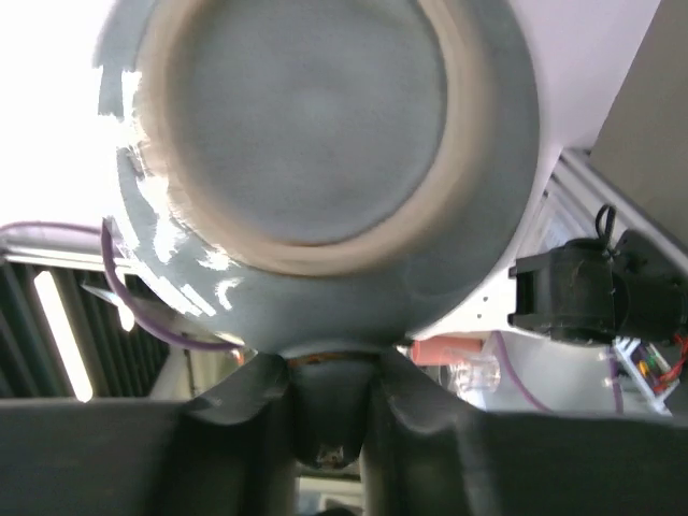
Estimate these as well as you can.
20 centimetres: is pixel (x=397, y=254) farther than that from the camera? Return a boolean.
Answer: false
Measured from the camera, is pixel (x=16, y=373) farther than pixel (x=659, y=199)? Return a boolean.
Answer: true
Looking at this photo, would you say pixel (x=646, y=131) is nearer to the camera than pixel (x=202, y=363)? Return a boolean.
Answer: true
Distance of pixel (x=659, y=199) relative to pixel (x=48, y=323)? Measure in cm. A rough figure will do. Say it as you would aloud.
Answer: three hundred three centimetres
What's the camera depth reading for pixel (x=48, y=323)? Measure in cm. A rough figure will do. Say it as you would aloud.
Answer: two hundred fifty-four centimetres
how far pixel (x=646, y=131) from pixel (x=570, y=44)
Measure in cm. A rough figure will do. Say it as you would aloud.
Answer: seventeen centimetres
